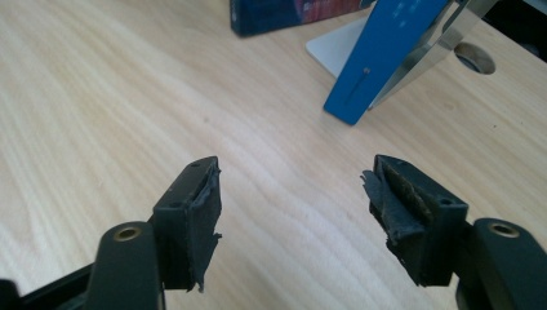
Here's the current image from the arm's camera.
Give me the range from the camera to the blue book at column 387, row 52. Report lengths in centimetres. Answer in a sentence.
The blue book at column 387, row 52 appears at a camera distance of 15.9 centimetres.
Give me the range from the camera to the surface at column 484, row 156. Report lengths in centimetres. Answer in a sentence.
The surface at column 484, row 156 appears at a camera distance of 22.7 centimetres.
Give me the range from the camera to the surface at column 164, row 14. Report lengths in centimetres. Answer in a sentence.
The surface at column 164, row 14 appears at a camera distance of 23.2 centimetres.
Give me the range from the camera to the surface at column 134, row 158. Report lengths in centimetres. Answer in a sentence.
The surface at column 134, row 158 appears at a camera distance of 16.6 centimetres.
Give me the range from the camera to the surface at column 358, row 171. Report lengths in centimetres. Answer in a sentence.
The surface at column 358, row 171 appears at a camera distance of 19.5 centimetres.
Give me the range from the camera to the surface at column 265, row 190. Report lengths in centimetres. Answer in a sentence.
The surface at column 265, row 190 appears at a camera distance of 17.3 centimetres.
